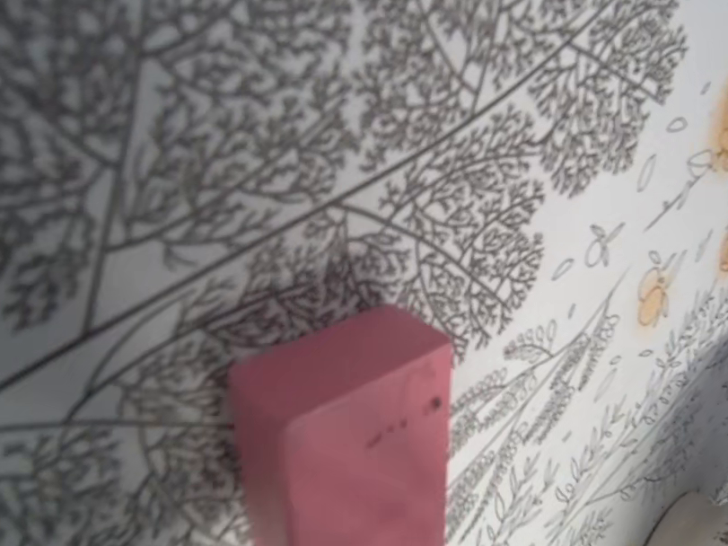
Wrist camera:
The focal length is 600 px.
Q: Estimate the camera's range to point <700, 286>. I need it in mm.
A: 168 mm
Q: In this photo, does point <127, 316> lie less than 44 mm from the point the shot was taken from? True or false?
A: false
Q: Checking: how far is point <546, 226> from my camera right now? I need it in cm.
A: 11.4 cm
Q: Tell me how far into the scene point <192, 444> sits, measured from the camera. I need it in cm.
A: 7.8 cm
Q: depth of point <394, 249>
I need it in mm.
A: 91 mm
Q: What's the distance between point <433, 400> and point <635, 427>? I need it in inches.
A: 4.4 in
